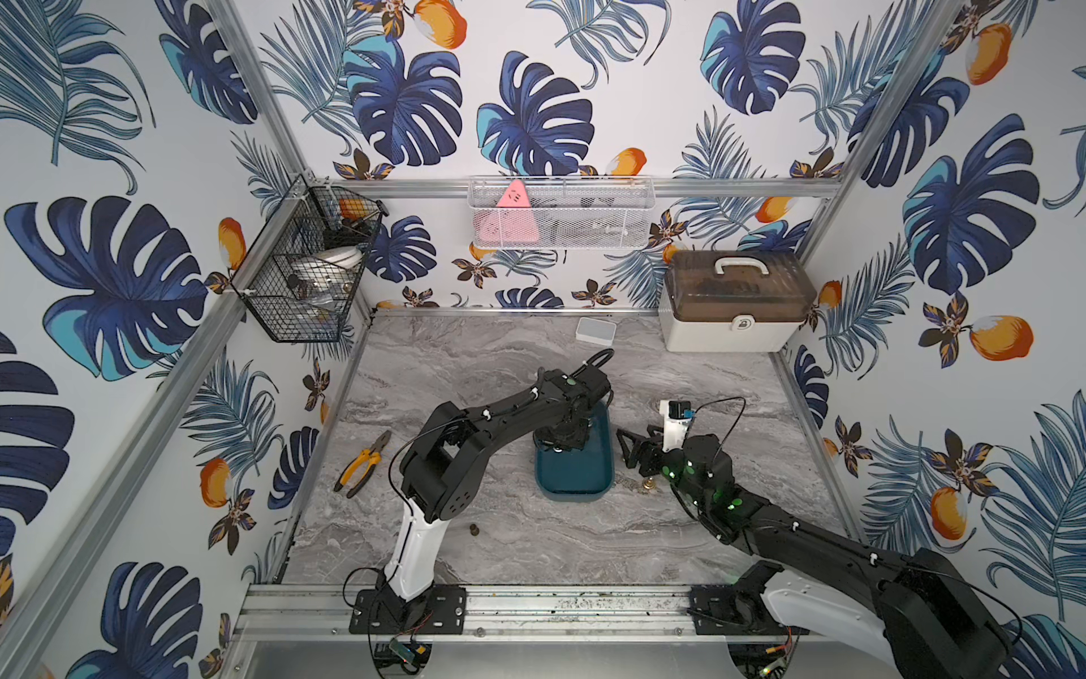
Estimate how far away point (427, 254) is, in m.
1.134
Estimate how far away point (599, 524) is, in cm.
86.2
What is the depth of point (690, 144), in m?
0.898
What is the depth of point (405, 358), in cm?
114.0
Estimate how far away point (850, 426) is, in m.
0.940
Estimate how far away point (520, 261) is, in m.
1.152
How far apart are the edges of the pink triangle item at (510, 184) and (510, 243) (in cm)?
12.2
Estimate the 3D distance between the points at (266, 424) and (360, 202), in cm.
51.7
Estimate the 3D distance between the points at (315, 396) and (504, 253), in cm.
59.0
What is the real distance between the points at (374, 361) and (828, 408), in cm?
115.4
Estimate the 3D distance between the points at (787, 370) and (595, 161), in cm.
76.8
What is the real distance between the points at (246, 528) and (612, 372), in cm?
84.4
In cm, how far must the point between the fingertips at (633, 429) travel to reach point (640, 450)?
9.6
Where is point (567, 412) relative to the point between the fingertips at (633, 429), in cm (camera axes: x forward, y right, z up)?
-17.1, -14.2, 5.5
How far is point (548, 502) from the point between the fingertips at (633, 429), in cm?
23.8
